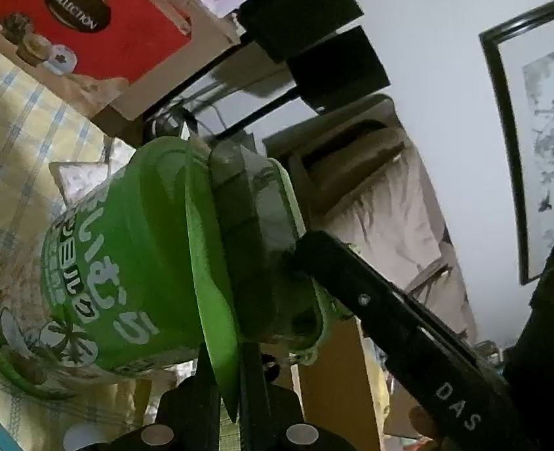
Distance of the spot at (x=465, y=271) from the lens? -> It's about 200.4 cm away.
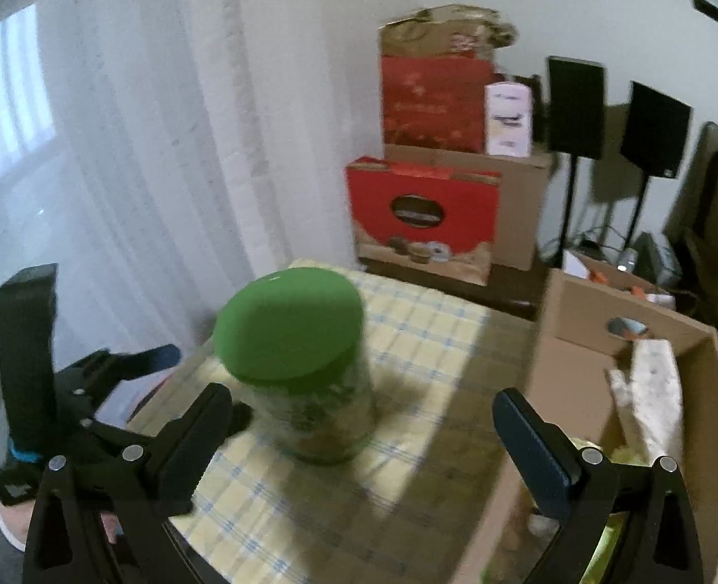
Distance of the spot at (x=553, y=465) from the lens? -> It's about 6.1 cm away.
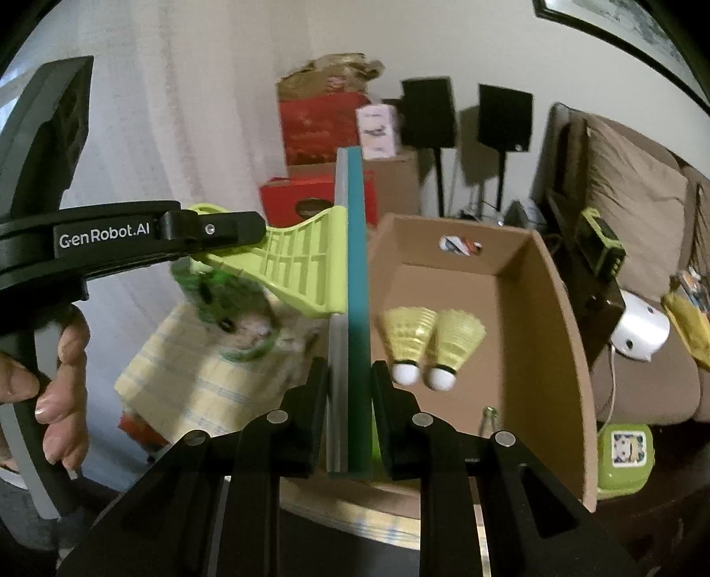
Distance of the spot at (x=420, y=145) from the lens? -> It's about 72.7 cm away.
